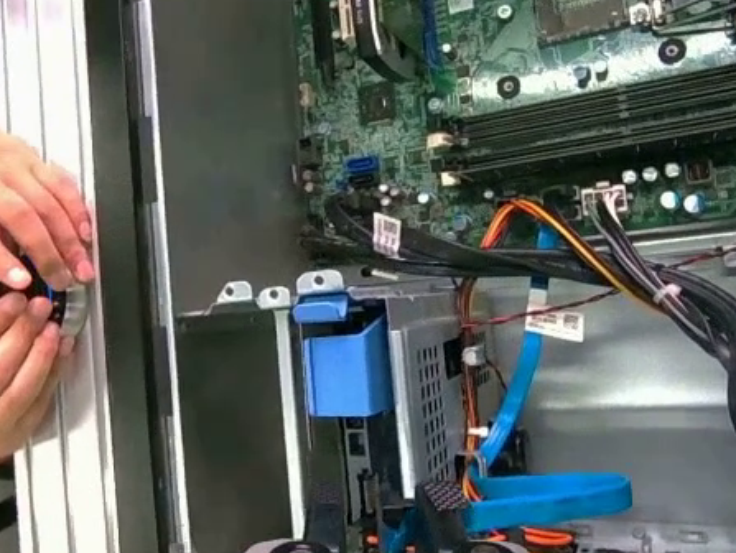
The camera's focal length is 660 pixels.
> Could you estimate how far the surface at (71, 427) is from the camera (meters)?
~0.479 m
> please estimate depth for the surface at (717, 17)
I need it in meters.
~0.294 m
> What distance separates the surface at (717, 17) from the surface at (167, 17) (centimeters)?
~24.0 cm
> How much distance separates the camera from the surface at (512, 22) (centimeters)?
~33.1 cm
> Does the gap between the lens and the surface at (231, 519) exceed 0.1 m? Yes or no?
yes
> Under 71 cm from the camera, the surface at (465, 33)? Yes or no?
yes
